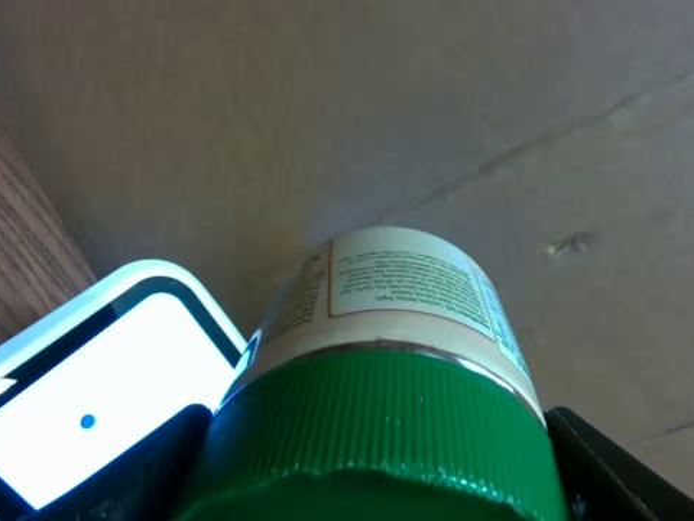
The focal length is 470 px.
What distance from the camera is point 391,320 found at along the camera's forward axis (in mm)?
79

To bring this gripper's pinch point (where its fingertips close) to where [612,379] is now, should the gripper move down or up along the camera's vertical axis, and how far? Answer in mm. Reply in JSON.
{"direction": "down", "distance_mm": 19}

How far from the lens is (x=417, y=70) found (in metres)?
0.20

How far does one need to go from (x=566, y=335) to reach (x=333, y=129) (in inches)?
5.50

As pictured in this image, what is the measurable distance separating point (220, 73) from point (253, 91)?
1.9 cm

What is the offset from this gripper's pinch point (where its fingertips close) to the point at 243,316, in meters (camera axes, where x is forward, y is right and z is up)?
(0.157, -0.061, 0.005)

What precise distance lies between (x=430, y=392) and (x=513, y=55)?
0.539ft

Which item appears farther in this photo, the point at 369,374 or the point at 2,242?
the point at 2,242

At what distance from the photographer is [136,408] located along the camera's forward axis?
0.16 m

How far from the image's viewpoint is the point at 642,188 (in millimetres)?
180

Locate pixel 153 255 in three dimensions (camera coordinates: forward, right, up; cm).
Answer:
(26.0, -10.3, 0.3)

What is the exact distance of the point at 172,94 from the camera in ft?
0.77

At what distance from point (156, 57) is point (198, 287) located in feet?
0.41

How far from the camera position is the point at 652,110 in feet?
0.57

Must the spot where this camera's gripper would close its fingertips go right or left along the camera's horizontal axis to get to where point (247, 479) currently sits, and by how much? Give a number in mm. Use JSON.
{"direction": "left", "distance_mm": 20}

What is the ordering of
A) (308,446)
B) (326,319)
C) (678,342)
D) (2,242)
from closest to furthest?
(308,446)
(326,319)
(678,342)
(2,242)

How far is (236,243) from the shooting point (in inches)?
9.57

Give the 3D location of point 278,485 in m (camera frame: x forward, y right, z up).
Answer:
(0.060, -0.008, -0.028)

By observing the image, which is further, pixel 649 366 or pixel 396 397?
pixel 649 366

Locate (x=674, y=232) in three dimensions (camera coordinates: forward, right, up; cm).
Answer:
(18.0, 13.3, 1.1)

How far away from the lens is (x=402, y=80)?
0.20 metres

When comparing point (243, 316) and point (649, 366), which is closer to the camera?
point (649, 366)

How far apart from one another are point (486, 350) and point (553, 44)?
152 mm

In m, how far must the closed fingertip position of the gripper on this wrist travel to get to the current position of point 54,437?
0.10

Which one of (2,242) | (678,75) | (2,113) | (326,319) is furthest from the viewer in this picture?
(2,113)

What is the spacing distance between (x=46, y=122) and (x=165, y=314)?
0.16 metres

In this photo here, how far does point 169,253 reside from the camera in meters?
0.26
